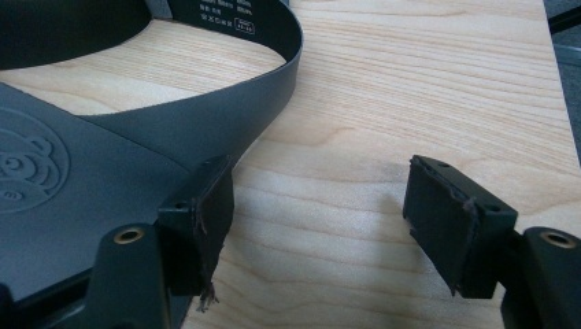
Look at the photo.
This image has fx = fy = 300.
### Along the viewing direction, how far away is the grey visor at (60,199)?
7.5 cm

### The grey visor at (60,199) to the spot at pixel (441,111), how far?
14.3 cm

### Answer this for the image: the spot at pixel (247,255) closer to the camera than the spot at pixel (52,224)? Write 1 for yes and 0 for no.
0

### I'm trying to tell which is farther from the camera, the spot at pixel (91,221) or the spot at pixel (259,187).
the spot at pixel (259,187)

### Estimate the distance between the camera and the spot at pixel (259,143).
12.4 cm

